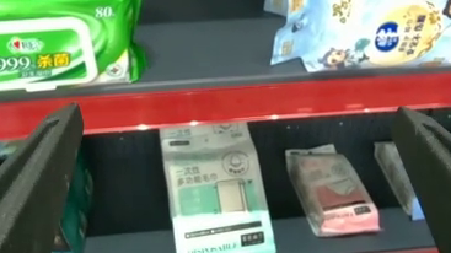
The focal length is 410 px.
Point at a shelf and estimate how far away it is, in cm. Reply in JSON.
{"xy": [223, 103], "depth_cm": 43.1}
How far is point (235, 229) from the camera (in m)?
0.698
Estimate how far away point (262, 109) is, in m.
0.440
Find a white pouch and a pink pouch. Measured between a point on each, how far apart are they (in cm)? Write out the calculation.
White pouch: pixel (216, 194), depth: about 71.0 cm
Pink pouch: pixel (333, 190), depth: about 77.6 cm
Gap in the image plane: about 22.4 cm
Depth gap = 77.6 - 71.0 = 6.6 cm
Straight-line distance = sqrt(gap in the image plane^2 + depth gap^2) = sqrt(22.4^2 + 6.6^2) = 23.4 cm
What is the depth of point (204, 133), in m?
0.771
